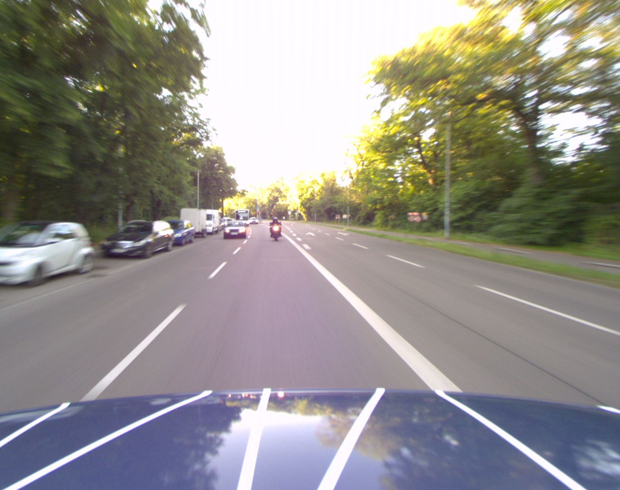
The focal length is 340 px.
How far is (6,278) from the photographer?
265 inches

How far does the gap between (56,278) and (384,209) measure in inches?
1463

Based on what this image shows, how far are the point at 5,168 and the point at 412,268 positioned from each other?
14586 mm

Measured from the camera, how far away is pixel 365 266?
1187 centimetres

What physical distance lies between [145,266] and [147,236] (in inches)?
89.4

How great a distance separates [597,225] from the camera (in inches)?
590

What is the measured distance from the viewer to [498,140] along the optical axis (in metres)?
24.7

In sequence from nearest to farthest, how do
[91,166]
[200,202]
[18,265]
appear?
[18,265] → [91,166] → [200,202]

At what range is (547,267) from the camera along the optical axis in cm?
1159

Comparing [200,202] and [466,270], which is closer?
[466,270]

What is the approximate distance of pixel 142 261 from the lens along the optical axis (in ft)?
41.7

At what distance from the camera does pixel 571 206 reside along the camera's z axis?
16.4 metres

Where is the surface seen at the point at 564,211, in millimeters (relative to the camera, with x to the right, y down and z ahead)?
(10489, -1480, 15579)

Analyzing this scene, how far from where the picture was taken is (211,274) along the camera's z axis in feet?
32.7

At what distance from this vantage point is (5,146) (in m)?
10.5

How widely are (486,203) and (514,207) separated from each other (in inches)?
132

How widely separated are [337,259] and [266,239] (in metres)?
12.3

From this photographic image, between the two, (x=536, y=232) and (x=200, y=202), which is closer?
(x=536, y=232)

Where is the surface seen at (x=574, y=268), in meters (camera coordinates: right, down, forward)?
(8.44, 0.70, 12.21)

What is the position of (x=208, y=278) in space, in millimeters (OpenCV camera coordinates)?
(-2924, 943, 9231)

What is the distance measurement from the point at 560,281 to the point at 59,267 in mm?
13134

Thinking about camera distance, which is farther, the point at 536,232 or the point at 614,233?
the point at 536,232

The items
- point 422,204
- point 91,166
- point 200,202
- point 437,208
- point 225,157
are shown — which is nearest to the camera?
point 91,166
